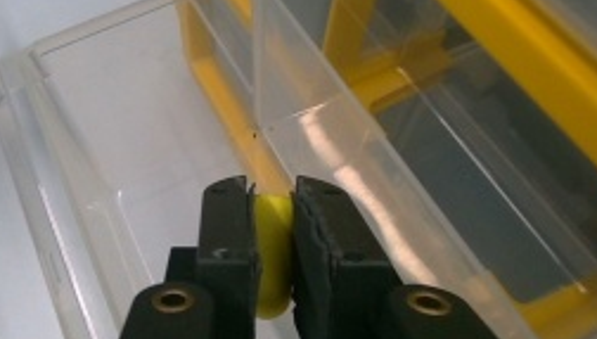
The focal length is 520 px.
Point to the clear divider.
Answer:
(311,119)

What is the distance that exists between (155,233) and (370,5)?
191mm

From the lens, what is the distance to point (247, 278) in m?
0.073

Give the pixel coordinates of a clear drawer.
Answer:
[74, 205]

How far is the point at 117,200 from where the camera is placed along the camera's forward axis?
30.6 cm

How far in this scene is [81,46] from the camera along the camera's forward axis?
13.6 centimetres

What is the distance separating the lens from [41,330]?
0.272 m

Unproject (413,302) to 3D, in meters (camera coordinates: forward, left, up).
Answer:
(0.070, -0.015, -0.017)

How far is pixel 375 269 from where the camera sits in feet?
0.240

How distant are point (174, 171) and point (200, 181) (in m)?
0.019

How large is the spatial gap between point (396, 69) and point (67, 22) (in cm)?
28.1

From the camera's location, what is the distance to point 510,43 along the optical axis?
11.7 cm

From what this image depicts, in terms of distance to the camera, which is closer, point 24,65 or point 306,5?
point 24,65

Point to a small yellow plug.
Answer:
[271,257]

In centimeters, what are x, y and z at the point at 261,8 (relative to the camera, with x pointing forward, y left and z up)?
(14.9, 1.1, 4.6)

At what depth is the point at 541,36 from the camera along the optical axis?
11.3 cm

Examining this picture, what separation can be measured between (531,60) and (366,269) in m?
0.067

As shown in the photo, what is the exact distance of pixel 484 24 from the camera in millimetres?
121

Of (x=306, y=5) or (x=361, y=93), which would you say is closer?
(x=306, y=5)
